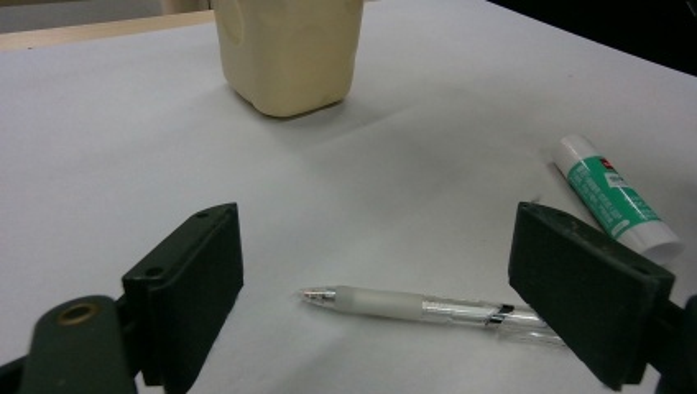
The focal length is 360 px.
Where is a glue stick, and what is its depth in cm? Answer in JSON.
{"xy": [612, 197], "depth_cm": 21.0}
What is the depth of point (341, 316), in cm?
16.0
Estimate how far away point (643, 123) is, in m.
0.33
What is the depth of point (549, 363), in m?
0.15
